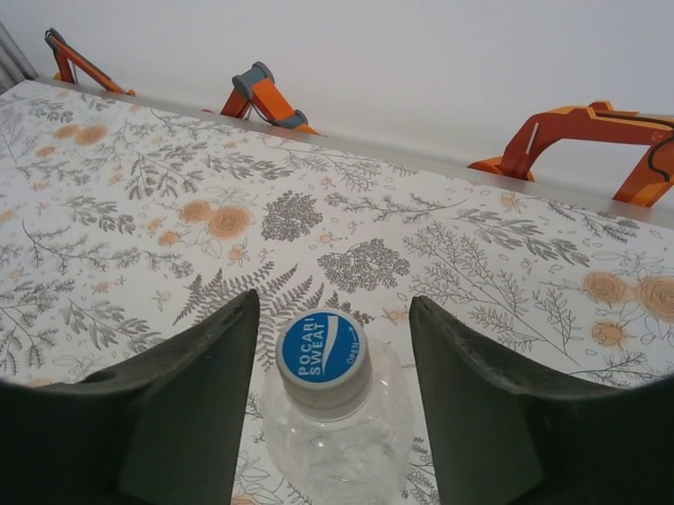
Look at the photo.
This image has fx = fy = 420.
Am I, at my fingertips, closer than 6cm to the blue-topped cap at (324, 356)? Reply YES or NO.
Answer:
YES
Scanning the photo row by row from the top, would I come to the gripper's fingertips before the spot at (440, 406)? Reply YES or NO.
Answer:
YES
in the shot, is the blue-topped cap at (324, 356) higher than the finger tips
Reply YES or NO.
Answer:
NO
